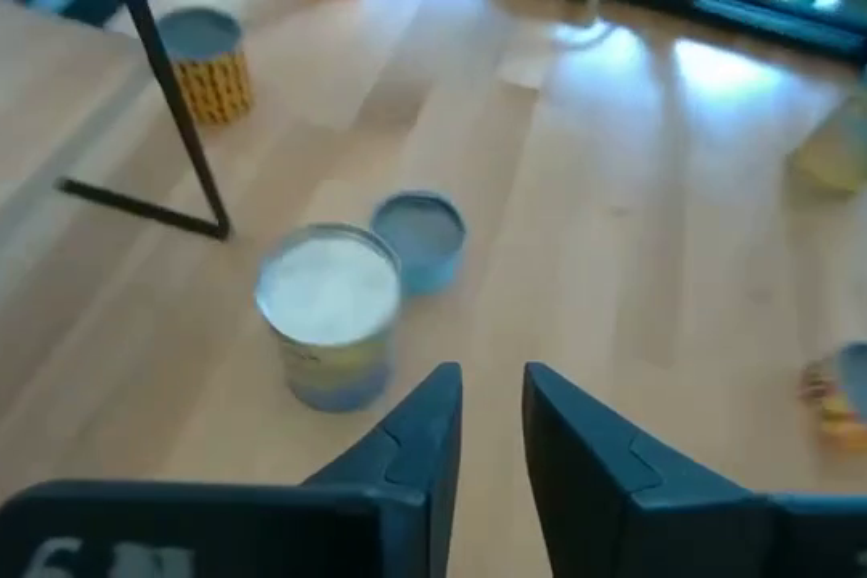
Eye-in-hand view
Reading the picture downward from its upper edge, which comes last, the yellow patterned can @ column 199, row 31 or the blue-labelled tomato can @ column 416, row 219?
Answer: The blue-labelled tomato can.
Always grabbing the rightmost remaining item in view, which of the blue-labelled tomato can @ column 416, row 219 or the yellow patterned can @ column 199, row 31 gets picked second?
Answer: The yellow patterned can.
If arms enter from the left and right edges of the photo and the nearer arm always does the grasp, should the left arm take the yellow patterned can @ column 199, row 31?
Answer: Yes.
